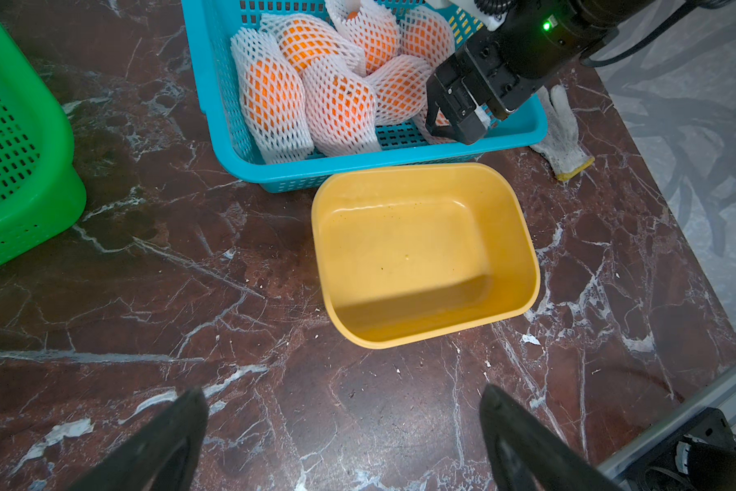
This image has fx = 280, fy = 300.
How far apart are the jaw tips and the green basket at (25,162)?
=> Looks like 0.369 metres.
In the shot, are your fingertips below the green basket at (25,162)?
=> Yes.
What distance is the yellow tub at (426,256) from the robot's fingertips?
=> Around 0.273 metres, I'd say.
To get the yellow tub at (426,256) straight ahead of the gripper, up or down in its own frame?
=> Move down.
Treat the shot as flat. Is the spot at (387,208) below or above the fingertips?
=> In the shot, the spot at (387,208) is above the fingertips.
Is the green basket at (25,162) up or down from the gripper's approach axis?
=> Shift up.
